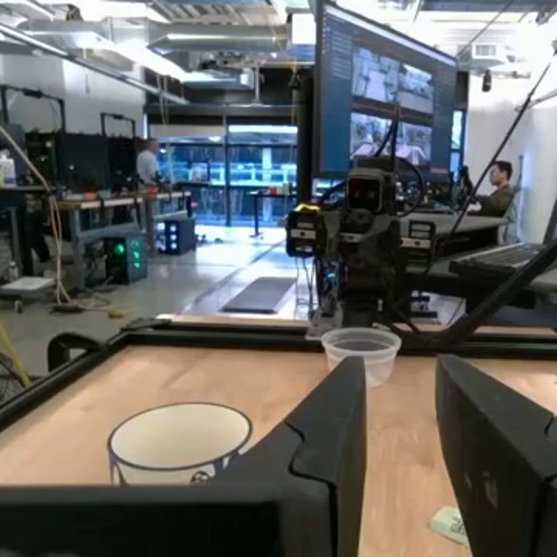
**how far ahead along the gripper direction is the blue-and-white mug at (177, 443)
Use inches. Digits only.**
7.3

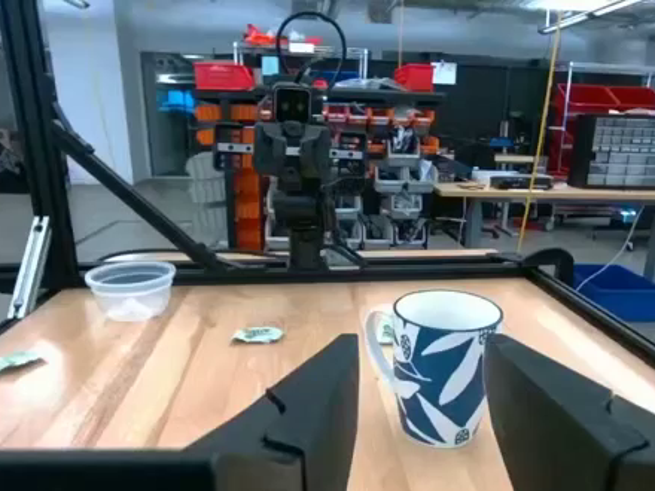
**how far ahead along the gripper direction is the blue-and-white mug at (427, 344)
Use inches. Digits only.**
8.0

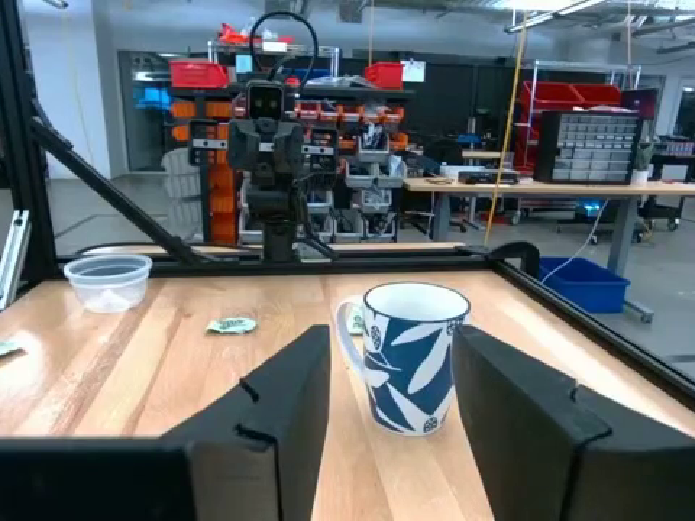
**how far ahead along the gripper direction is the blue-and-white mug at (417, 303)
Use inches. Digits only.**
10.4

